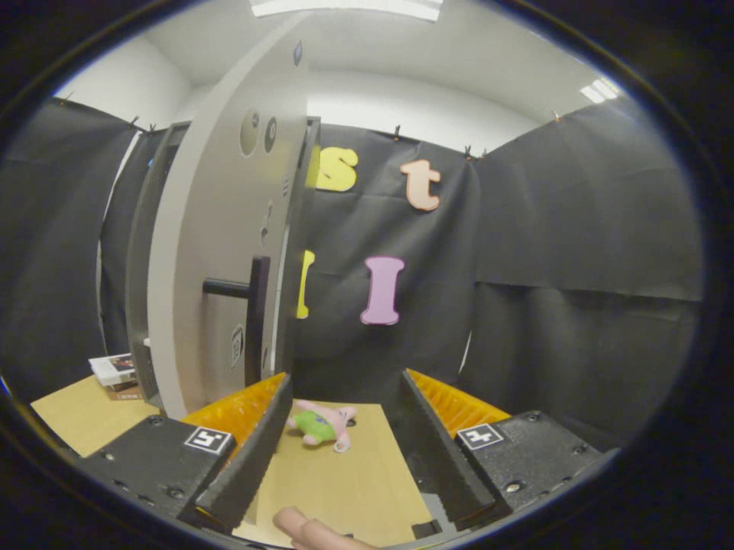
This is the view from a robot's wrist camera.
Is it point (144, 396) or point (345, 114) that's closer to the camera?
point (144, 396)

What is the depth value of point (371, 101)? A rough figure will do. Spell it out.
one thousand one hundred forty-four millimetres

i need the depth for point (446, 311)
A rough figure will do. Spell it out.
one thousand ninety millimetres

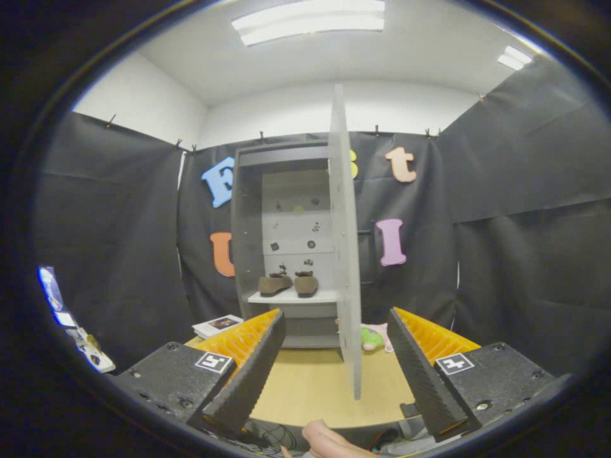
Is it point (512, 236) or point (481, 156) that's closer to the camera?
point (512, 236)

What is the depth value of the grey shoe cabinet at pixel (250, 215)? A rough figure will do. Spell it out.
eight hundred sixty-six millimetres

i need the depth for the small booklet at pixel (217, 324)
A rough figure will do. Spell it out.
eight hundred sixty-one millimetres

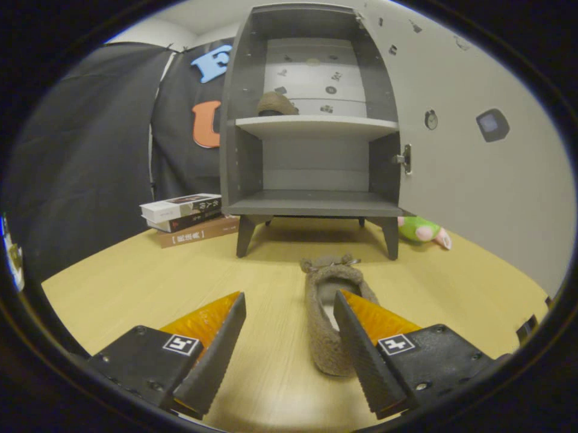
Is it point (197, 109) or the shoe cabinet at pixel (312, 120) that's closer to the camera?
the shoe cabinet at pixel (312, 120)

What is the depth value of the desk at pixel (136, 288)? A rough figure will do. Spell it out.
two hundred sixty-nine millimetres

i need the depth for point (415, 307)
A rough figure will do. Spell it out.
two hundred thirty-three millimetres

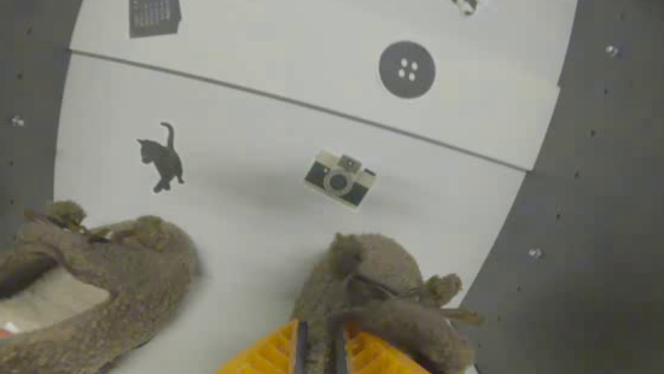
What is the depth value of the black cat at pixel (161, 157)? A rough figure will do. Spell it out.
two hundred fifty-four millimetres

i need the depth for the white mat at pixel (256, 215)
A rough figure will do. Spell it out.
two hundred seventy-three millimetres

